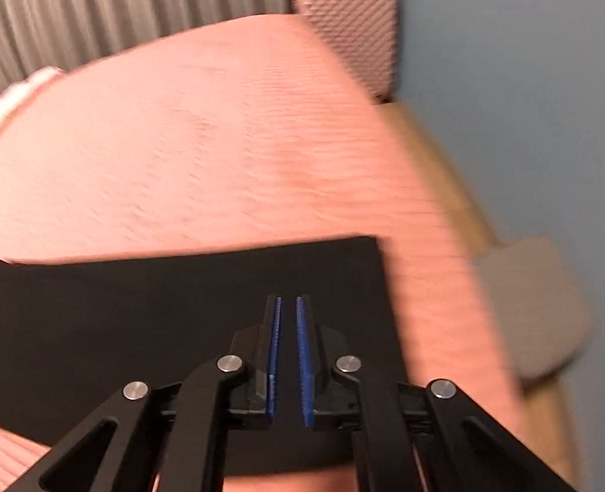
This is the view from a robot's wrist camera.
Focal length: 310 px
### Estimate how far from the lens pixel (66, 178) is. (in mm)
Depth: 360 mm.

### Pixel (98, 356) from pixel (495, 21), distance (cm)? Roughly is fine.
Around 114 cm.

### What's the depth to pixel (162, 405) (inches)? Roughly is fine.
I'd estimate 3 in.

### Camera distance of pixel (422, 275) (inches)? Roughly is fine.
Its depth is about 10 in.

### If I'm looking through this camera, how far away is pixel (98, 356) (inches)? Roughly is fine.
About 8 in.

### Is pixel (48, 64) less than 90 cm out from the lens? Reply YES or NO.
NO

